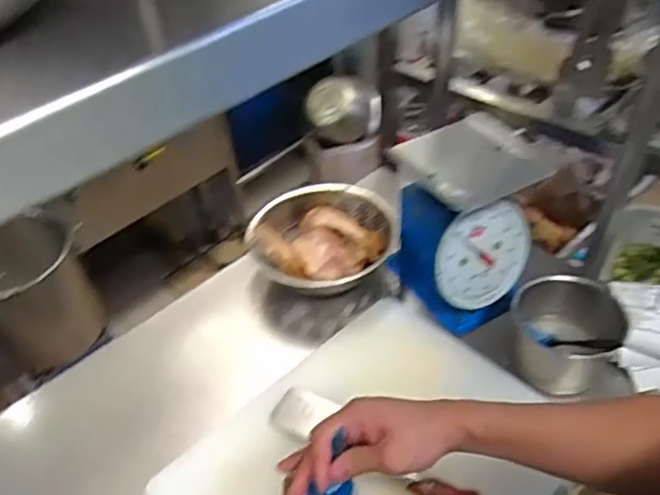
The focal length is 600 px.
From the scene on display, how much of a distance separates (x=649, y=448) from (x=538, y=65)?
648 mm

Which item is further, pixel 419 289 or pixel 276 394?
pixel 419 289

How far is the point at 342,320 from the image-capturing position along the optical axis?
3.039ft

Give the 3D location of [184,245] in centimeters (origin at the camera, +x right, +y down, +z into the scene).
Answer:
(-52.6, -0.5, 214.1)

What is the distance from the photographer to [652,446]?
0.463m

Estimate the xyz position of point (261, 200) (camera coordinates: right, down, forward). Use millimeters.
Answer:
(-271, -176, 2341)

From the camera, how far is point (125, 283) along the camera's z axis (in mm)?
2108

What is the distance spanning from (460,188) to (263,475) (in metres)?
0.435

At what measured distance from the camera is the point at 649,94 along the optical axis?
785 mm

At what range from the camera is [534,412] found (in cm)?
51.8

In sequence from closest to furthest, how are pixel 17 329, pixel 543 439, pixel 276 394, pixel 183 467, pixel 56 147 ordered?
pixel 56 147, pixel 543 439, pixel 183 467, pixel 276 394, pixel 17 329

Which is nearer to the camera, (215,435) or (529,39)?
(215,435)

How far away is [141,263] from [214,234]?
27.7cm

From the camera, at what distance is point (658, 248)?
48.14 inches

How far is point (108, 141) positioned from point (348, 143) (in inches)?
76.75

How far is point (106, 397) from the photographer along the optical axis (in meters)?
0.823

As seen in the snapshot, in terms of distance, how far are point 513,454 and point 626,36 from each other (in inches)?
27.29

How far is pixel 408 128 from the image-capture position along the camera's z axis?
216.1 cm

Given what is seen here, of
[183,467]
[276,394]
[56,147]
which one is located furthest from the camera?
[276,394]

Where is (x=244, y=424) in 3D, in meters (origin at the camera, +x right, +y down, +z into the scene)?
(-0.113, 0.234, 0.772)

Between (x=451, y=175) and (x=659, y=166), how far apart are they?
28.4cm

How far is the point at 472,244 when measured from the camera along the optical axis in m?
0.850

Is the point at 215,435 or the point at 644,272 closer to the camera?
the point at 215,435
